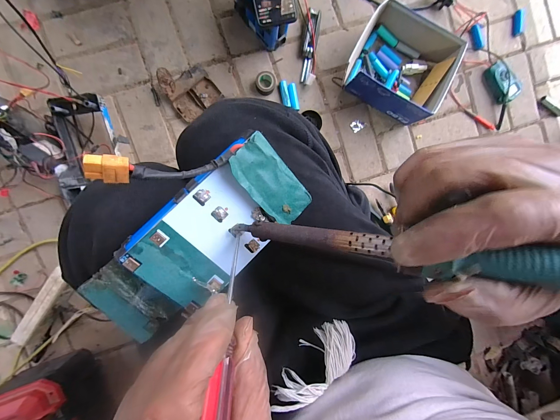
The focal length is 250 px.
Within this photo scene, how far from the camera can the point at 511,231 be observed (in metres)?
0.096

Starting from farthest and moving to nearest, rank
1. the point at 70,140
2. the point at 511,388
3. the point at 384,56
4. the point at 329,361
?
the point at 511,388 → the point at 384,56 → the point at 70,140 → the point at 329,361

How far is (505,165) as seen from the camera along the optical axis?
0.113 metres

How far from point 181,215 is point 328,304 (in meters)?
0.186

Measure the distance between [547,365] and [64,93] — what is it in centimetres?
143.7

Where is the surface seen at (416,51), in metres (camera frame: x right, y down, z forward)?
(0.352, -0.409, 0.644)

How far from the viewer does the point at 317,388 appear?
0.824 feet

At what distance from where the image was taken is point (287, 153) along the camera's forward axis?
0.241 meters

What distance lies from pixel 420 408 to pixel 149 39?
0.828 meters

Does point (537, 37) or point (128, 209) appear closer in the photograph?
point (128, 209)

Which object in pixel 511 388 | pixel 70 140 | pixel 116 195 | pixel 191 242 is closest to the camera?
pixel 191 242

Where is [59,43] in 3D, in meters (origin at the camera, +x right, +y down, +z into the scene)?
(-0.513, -0.386, 0.578)

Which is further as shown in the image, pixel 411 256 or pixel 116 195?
pixel 116 195

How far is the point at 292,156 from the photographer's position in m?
0.245

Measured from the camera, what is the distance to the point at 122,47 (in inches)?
23.51

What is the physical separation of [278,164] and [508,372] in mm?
992

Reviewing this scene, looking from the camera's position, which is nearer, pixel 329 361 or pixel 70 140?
pixel 329 361

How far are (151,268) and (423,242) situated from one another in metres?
0.166

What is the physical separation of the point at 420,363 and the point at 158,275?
0.288 metres

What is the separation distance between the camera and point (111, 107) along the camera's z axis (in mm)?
597

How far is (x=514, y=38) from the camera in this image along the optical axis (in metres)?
0.692

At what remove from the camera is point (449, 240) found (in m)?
0.105

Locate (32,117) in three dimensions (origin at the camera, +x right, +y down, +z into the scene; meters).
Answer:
(-0.513, -0.192, 0.515)
